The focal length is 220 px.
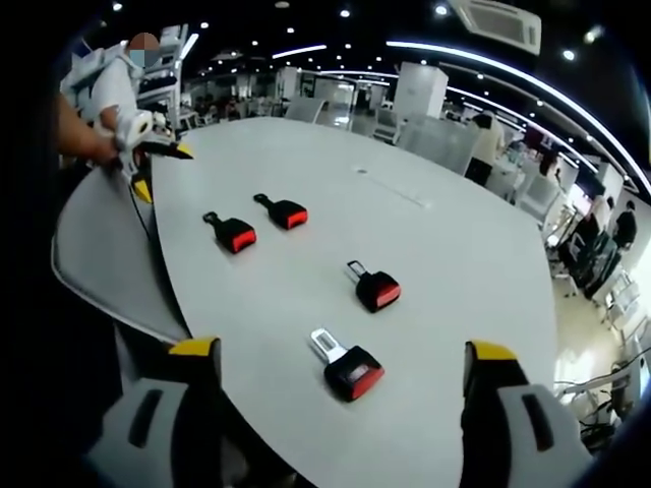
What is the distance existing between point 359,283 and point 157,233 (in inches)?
17.01

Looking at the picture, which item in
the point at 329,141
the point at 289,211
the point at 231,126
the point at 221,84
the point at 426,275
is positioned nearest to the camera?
the point at 426,275

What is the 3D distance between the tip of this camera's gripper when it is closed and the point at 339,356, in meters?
0.115

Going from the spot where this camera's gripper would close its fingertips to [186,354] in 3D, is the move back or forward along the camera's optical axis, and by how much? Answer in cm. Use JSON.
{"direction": "back", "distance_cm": 6.9}

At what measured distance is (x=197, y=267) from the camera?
28.7 cm

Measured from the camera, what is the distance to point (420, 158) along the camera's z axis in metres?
1.043

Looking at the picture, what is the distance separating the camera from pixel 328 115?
496.5cm

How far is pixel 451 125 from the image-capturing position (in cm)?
92.2

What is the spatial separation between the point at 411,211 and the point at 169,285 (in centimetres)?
54.2

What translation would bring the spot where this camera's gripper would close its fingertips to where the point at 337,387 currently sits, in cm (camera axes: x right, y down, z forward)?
(0.1, 7.9, 5.9)

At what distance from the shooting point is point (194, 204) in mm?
418

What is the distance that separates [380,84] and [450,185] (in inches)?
258.52

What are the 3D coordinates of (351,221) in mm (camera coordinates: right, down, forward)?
(39, -55, 434)

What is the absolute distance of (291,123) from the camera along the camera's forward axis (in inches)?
55.00

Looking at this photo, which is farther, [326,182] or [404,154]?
[404,154]

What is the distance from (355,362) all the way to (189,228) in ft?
1.236

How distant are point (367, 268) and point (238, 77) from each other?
7.033 metres

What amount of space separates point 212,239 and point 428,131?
3.943 feet

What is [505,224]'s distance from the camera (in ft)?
1.937

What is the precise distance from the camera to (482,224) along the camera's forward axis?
21.45 inches

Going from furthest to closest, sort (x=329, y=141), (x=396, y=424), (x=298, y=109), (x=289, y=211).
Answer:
(x=298, y=109) > (x=329, y=141) > (x=289, y=211) > (x=396, y=424)

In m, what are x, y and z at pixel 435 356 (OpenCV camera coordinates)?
(0.133, 0.139, 0.229)

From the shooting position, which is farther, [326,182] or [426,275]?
[326,182]

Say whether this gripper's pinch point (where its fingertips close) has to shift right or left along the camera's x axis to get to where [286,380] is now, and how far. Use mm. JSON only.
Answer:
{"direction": "left", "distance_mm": 53}

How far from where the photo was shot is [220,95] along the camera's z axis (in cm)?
426.5

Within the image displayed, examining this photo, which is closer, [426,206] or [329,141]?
[426,206]

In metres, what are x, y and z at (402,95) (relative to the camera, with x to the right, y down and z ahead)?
(1.599, -3.511, 3.818)
